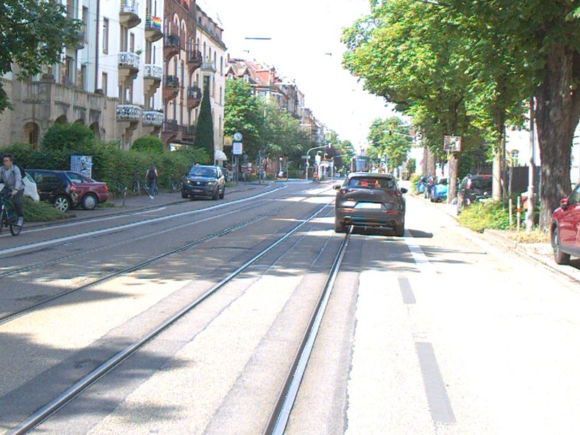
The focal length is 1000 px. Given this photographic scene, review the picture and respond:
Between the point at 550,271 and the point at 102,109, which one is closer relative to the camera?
the point at 550,271

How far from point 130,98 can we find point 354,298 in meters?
63.5

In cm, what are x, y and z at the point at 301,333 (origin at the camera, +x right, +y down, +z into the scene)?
(10, 104, 955)

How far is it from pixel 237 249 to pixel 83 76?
44409mm

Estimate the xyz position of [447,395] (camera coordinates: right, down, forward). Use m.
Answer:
(1.06, 1.15, 7.04)

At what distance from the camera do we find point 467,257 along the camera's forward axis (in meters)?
19.8

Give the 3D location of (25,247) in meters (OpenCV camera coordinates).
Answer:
(-5.03, 0.57, 18.67)

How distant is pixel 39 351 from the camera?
805 cm

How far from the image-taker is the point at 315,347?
881cm

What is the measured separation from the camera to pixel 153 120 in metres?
78.5

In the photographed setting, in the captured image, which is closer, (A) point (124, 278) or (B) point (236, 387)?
(B) point (236, 387)

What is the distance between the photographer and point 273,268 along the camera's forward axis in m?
15.8

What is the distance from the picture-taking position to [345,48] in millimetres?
71614

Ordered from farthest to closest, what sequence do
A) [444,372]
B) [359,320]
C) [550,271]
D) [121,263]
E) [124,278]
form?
1. [550,271]
2. [121,263]
3. [124,278]
4. [359,320]
5. [444,372]

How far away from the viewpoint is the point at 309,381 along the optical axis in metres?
7.38

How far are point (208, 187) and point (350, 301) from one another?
128ft

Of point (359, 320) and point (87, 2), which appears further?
point (87, 2)

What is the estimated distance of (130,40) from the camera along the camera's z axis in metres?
73.6

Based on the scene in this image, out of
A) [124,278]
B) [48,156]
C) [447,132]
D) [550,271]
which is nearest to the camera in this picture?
[124,278]

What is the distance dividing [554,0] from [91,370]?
19.1 metres

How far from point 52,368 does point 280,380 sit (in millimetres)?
1680

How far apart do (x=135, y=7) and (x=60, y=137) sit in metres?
26.8

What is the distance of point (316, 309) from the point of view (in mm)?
11326
